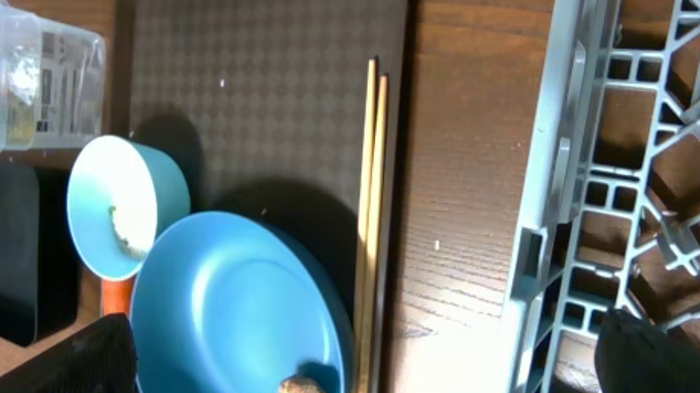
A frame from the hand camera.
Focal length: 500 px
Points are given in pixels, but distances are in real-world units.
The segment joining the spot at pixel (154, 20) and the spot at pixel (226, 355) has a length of 11.8 inches.
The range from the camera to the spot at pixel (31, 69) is 16.8 inches.
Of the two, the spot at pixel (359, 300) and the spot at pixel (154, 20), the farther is the spot at pixel (154, 20).
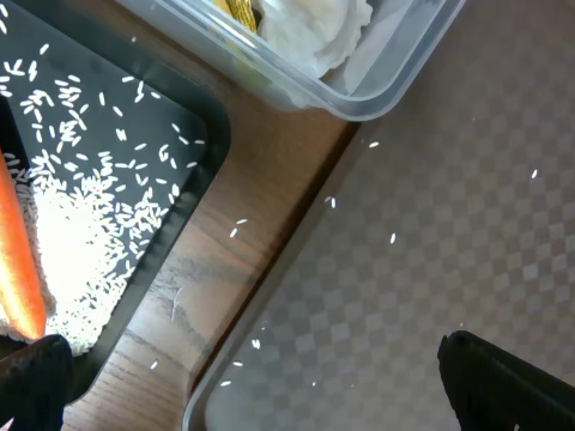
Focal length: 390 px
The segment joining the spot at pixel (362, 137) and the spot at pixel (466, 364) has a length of 7.2 inches.
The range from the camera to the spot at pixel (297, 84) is 5.7 inches.
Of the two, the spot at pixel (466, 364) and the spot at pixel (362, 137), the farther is the spot at pixel (362, 137).
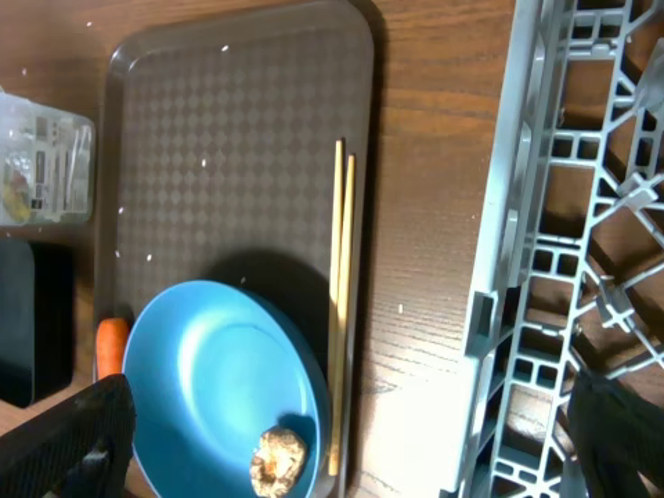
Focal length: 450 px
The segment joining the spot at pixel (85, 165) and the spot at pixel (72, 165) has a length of 0.5 inches.
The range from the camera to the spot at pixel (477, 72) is 11.3 inches.
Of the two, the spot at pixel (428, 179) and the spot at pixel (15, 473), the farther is the spot at pixel (428, 179).
